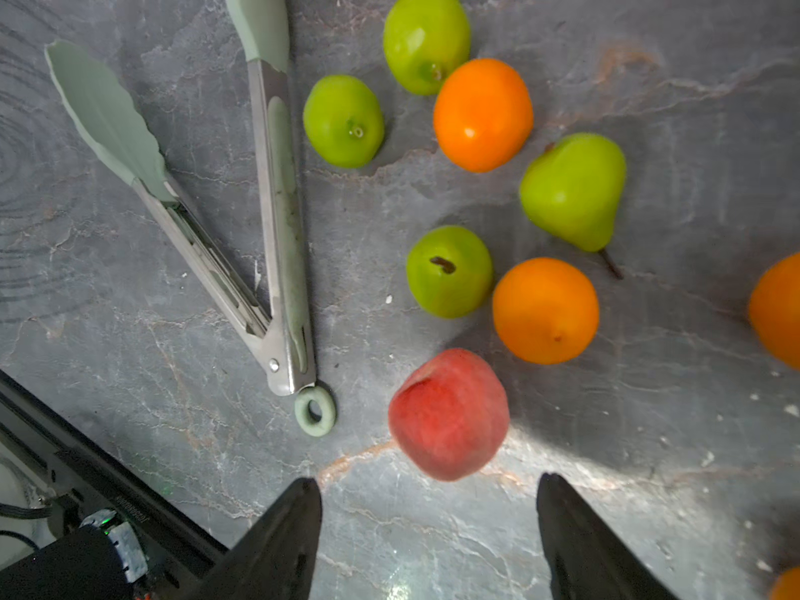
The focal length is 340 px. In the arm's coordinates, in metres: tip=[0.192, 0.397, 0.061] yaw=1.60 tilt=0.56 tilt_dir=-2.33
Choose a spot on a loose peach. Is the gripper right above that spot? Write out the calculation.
Loose peach: at (449, 413)
Going straight down, the gripper lands at: (448, 467)
Gap right in the picture ≈ 0.000 m
Gap up in the picture ≈ 0.017 m
Picture right, in the arm's axes = (cos(yaw), sin(yaw)) = (cos(1.60), sin(1.60)) = (-0.029, 1.000)
Picture up, in the arm's axes = (-sin(yaw), cos(yaw)) = (-1.000, -0.029)
Move = gap right * picture right + gap up * picture up = 0.000 * (-0.029, 1.000) + 0.017 * (-1.000, -0.029) = (-0.017, 0.000) m
Target = tip + move = (0.192, 0.397) + (-0.017, 0.000) = (0.175, 0.397) m
Length of the move = sqrt((-0.017)^2 + 0.000^2) = 0.017 m
Lined up (within 0.02 m)? 0.017 < 0.02, so yes
